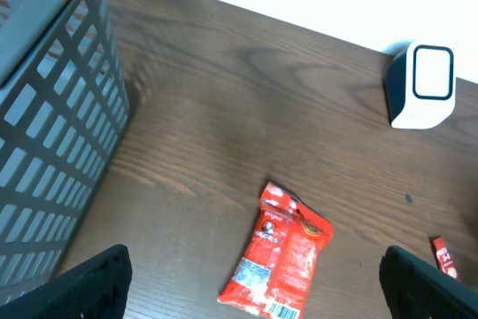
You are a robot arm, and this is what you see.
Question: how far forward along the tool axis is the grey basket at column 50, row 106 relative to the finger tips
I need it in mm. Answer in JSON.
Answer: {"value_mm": 132}

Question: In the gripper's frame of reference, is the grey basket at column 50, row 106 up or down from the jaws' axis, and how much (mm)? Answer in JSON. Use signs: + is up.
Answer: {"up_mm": 15}

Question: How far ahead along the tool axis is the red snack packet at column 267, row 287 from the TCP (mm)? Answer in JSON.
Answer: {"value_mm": 182}

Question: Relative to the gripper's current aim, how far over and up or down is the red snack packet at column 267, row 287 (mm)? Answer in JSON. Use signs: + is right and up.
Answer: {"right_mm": 18, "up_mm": -230}

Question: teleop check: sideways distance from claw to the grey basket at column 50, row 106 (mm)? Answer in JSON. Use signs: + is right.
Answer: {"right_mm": -148}

